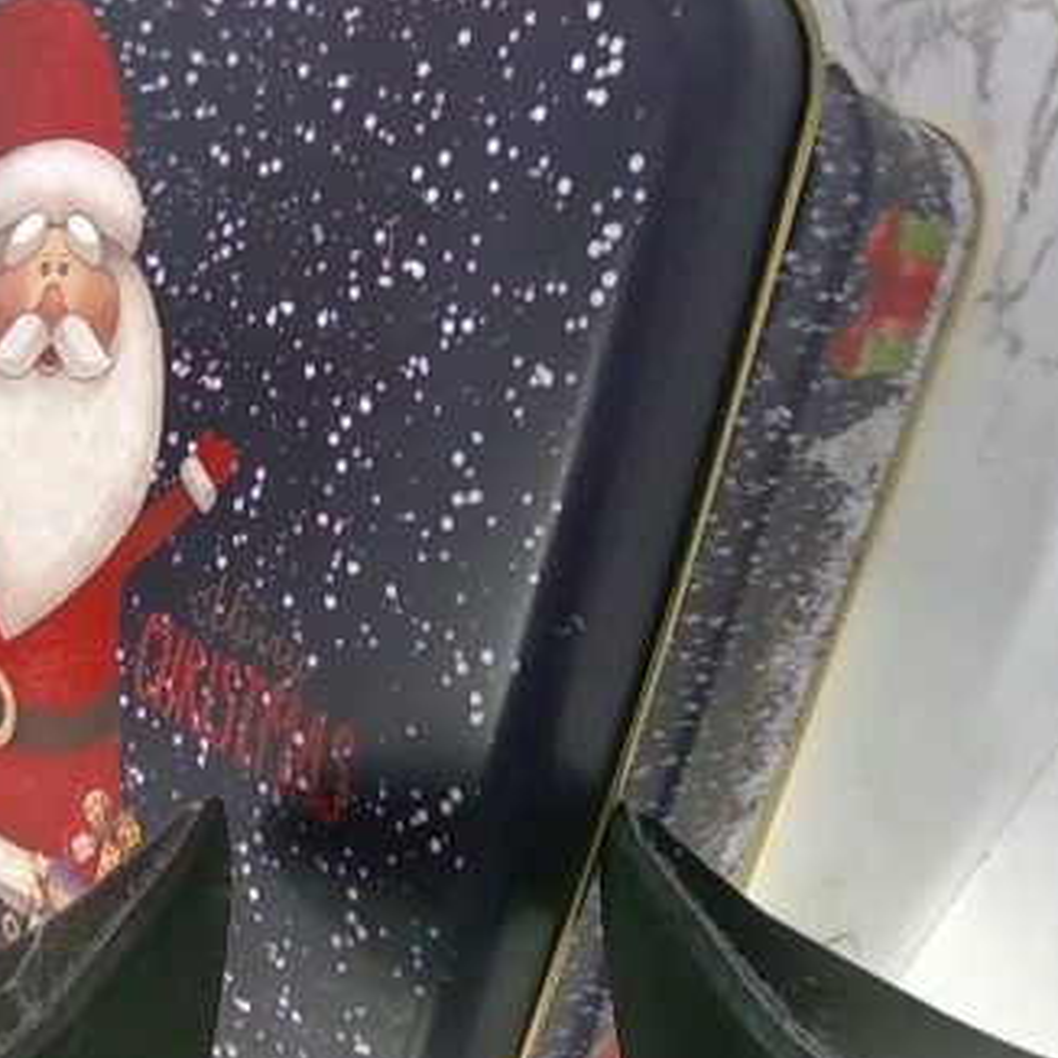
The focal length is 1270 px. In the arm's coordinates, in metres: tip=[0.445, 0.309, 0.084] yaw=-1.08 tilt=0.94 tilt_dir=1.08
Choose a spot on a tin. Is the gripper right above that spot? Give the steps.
Tin: pixel (384, 339)
Going straight down, the gripper lands at: (409, 845)
Error right in the image ~ 0.001 m
Error up in the image ~ 0.057 m
Image right, in the arm's axes = (cos(yaw), sin(yaw)) = (cos(-1.08), sin(-1.08)) = (0.471, -0.882)
Image up, in the arm's axes = (-sin(yaw), cos(yaw)) = (0.882, 0.471)
Move = error right * image right + error up * image up = 0.001 * (0.471, -0.882) + 0.057 * (0.882, 0.471) = (0.051, 0.026) m
Goal = tip + move = (0.445, 0.309) + (0.051, 0.026) = (0.496, 0.335) m
Distance to move = sqrt(0.051**2 + 0.026**2) = 0.057 m
Lined up (within 0.02 m)? 0.057 >= 0.02, so no
